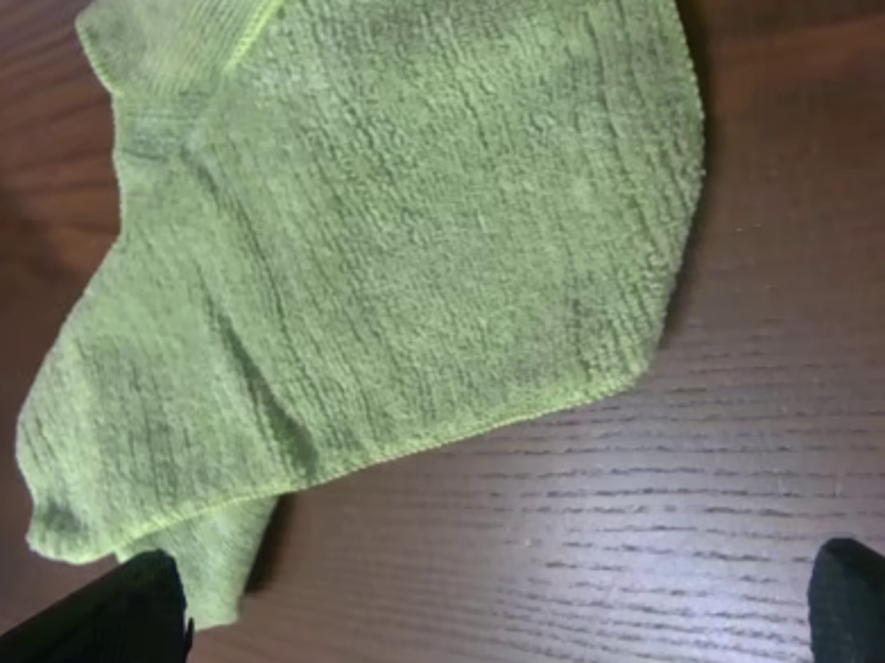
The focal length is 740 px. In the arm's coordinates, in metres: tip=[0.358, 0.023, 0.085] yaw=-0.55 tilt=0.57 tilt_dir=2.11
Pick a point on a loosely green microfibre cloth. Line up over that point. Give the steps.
Loosely green microfibre cloth: at (406, 98)
Going straight down, the gripper lands at: (678, 419)
Gap right in the picture ≈ -0.075 m
Gap up in the picture ≈ 0.078 m
Picture right, in the arm's axes = (cos(yaw), sin(yaw)) = (cos(-0.55), sin(-0.55)) = (0.853, -0.523)
Picture up, in the arm's axes = (-sin(yaw), cos(yaw)) = (0.523, 0.853)
Move = gap right * picture right + gap up * picture up = -0.075 * (0.853, -0.523) + 0.078 * (0.523, 0.853) = (-0.023, 0.106) m
Goal = tip + move = (0.358, 0.023) + (-0.023, 0.106) = (0.335, 0.129) m
Distance to move = sqrt((-0.023)^2 + 0.106^2) = 0.108 m
Lined up before moving (within 0.02 m)? 0.108 >= 0.02, so no
